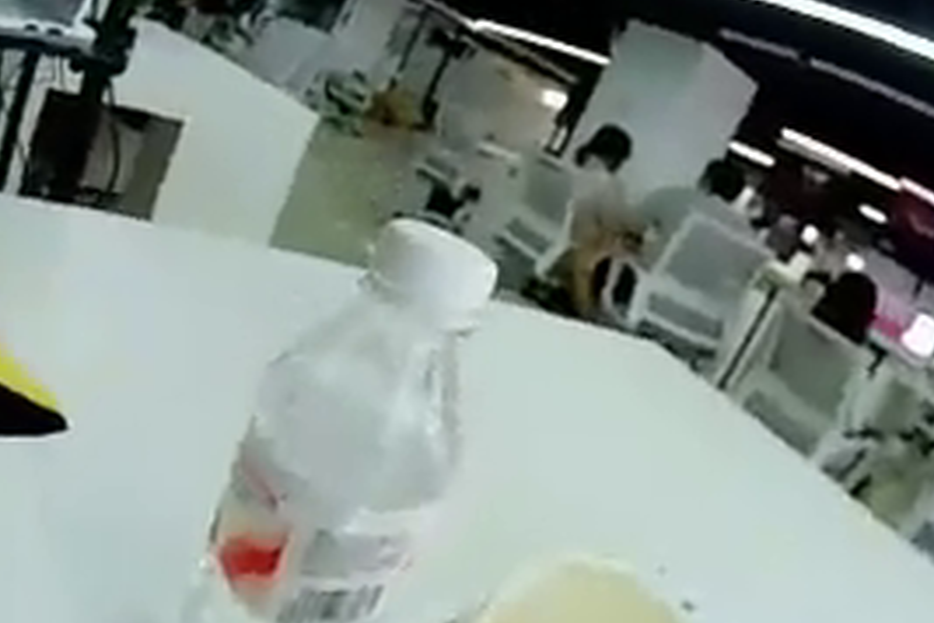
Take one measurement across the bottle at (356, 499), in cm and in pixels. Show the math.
Real size ≈ 5.9 cm
Edges: (235, 459), (434, 526)
Size in pixels = sqrt((434 - 235)^2 + (526 - 459)^2) = 210 px
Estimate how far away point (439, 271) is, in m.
0.187
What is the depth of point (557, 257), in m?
3.490
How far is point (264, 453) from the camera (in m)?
0.198
